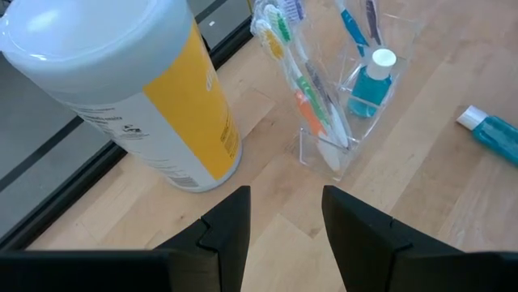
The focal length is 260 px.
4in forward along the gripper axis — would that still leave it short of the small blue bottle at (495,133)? yep
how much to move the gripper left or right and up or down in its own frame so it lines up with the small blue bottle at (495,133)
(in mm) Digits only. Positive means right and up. [+246, -26]
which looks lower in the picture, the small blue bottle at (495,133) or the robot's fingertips the robot's fingertips
